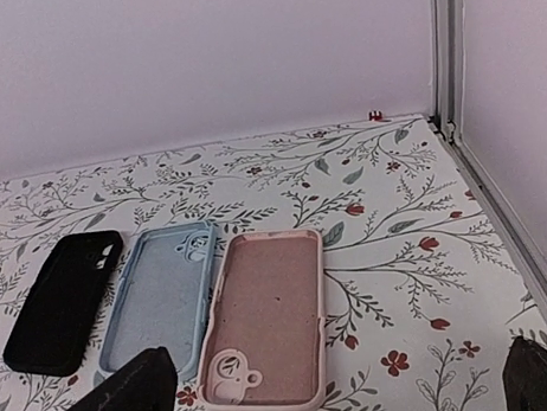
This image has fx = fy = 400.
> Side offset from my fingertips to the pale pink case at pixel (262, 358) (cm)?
left: 4.5
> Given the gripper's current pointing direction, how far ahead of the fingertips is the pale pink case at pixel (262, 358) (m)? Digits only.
0.093
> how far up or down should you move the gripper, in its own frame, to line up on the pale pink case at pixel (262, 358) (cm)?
down: 11.5
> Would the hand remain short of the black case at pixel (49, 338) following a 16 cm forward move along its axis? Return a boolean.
False
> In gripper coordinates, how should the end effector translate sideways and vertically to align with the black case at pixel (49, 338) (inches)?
left: 8.5; down: 5.1
